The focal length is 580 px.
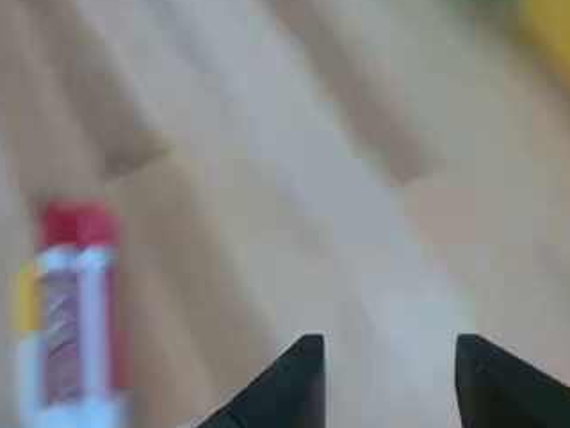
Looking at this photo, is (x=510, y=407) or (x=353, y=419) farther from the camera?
(x=353, y=419)

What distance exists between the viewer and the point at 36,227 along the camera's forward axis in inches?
12.76

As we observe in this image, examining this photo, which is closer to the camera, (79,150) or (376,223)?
(376,223)

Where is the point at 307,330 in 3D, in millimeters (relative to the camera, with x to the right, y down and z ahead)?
(12, 59, 288)

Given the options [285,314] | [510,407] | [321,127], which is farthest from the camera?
[321,127]

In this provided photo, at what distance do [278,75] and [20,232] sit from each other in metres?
0.169

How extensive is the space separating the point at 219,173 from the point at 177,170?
0.080 ft

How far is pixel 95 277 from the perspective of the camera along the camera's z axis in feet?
0.962

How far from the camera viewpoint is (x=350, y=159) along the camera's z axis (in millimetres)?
324

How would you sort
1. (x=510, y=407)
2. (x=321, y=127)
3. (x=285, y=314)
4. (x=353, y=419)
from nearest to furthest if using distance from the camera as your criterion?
(x=510, y=407), (x=353, y=419), (x=285, y=314), (x=321, y=127)

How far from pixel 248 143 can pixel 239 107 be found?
2.5 centimetres

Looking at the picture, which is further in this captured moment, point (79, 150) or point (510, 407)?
point (79, 150)

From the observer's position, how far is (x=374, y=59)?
34.9cm

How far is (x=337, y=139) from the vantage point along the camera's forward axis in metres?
0.330

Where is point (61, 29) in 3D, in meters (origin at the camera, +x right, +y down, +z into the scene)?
(-0.137, -0.113, 0.378)

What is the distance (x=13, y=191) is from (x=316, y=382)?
0.972ft

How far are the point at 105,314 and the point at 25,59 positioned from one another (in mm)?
179

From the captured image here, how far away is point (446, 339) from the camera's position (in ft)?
0.916

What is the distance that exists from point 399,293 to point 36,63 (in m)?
0.258

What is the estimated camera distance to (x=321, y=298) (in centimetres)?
29.4

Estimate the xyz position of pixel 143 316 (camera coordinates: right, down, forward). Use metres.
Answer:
(-0.071, 0.052, 0.298)

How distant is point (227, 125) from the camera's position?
13.37 inches

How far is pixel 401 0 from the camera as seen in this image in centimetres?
36.5
